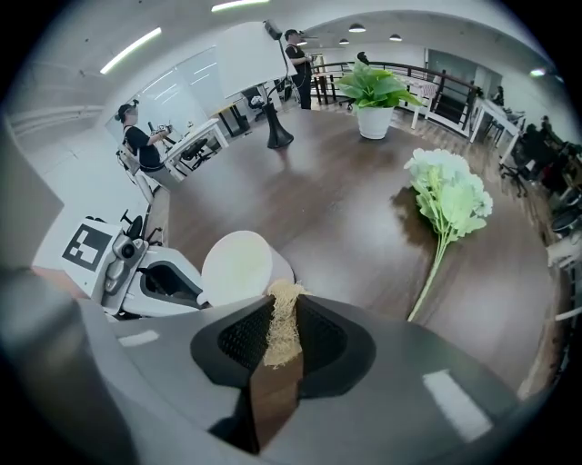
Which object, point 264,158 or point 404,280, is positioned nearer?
point 404,280

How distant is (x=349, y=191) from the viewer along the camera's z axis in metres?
0.25

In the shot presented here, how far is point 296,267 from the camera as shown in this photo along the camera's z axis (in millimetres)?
202

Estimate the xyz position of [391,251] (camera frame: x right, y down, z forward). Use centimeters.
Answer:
(15.0, 3.3, 17.3)

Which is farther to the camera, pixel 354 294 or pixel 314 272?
pixel 314 272

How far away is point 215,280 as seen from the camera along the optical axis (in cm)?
12.1

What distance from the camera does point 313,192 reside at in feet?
0.88

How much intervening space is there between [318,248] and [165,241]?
235.7 cm

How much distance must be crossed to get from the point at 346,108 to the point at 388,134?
3213mm

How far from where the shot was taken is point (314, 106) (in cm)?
275.6

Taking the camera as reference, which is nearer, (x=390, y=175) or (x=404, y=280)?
(x=404, y=280)

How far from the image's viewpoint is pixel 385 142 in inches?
11.84

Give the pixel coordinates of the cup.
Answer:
[239,266]

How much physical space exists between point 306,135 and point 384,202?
0.35 metres

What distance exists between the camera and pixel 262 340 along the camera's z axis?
0.09 m

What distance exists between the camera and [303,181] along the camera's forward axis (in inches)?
11.55

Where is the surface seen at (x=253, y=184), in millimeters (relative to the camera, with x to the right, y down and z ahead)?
(-89, -112, 334)

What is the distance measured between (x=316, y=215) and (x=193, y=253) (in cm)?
27.7
